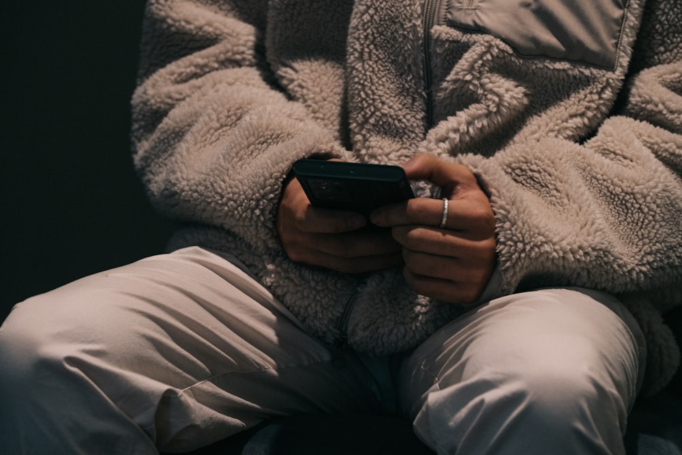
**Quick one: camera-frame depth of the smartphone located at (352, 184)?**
747 mm

